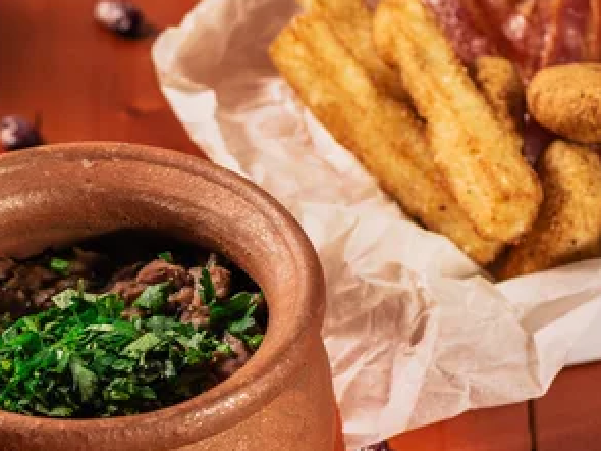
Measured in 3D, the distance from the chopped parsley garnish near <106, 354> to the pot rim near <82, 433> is 43 millimetres.
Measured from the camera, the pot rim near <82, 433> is 584 millimetres away.
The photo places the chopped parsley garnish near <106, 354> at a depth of 622 millimetres.
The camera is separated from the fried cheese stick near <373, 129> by 775 millimetres.
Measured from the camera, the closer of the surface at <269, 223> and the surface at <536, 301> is the surface at <269, 223>.
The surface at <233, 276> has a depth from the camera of 655 millimetres.
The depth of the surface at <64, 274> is 666 millimetres.
